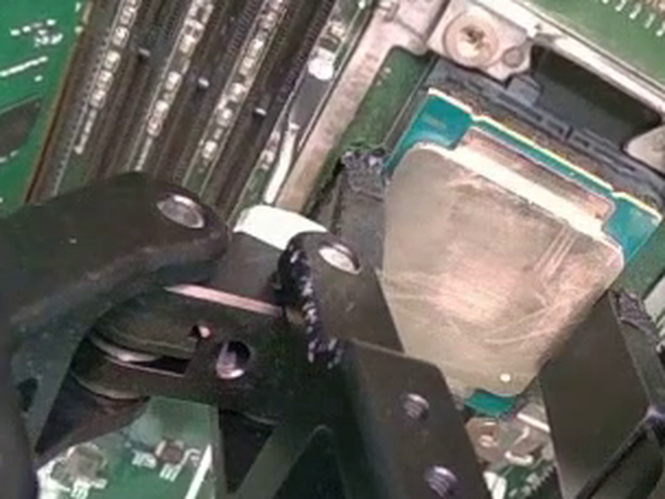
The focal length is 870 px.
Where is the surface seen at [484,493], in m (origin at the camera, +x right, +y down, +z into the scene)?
(0.014, 0.022, 0.077)

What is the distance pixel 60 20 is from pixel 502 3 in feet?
0.22

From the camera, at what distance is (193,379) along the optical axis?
4.10 inches

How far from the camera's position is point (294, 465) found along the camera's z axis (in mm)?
93

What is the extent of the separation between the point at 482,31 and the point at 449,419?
0.07 m

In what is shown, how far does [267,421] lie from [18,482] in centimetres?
4.8

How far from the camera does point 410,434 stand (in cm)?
8.1

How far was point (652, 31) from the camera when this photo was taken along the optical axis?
0.14 m

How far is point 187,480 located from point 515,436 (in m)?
0.08

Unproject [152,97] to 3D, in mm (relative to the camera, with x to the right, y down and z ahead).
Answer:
(-30, -25, 151)

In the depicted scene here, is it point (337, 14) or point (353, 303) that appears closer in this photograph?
point (353, 303)

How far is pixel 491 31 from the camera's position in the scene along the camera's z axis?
0.441 feet

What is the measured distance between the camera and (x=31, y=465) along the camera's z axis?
0.217 ft

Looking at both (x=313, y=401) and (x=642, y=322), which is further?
(x=642, y=322)

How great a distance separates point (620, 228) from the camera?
14.3 centimetres

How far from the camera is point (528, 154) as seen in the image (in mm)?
141

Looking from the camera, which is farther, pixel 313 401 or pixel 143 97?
pixel 143 97
